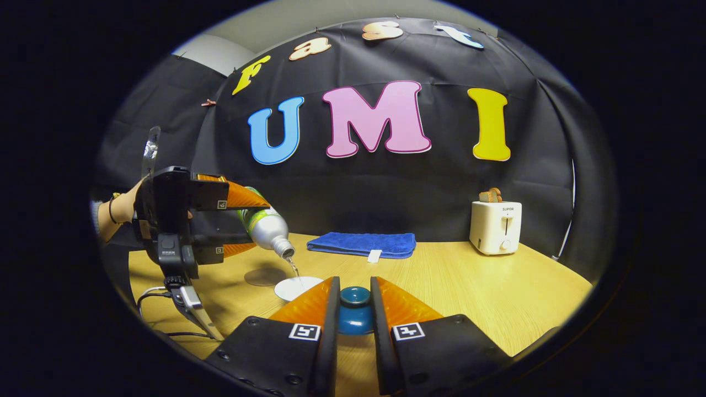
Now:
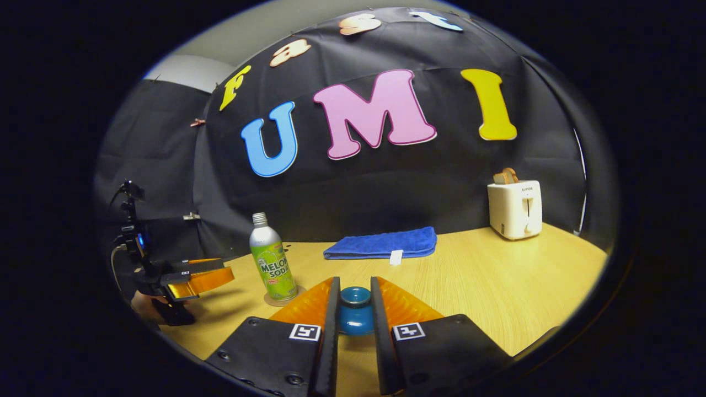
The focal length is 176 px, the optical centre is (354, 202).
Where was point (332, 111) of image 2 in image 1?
[337, 111]
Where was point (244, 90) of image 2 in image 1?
[259, 78]
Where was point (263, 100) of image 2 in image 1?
[276, 91]
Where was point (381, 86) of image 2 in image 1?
[388, 94]
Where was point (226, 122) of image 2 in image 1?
[236, 106]
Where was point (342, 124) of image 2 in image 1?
[344, 125]
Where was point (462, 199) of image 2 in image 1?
[445, 211]
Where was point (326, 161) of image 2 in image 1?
[323, 158]
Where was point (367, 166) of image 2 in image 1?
[361, 168]
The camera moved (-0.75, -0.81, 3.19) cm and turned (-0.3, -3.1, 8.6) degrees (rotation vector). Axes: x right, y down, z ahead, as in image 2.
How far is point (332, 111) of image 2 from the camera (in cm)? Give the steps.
Same point in image 1: (337, 111)
Lens distortion: too large to triangulate
Depth ≈ 52.6 cm
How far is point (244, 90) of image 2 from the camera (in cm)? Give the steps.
Same point in image 1: (259, 78)
Lens distortion: too large to triangulate
Depth ≈ 61.0 cm
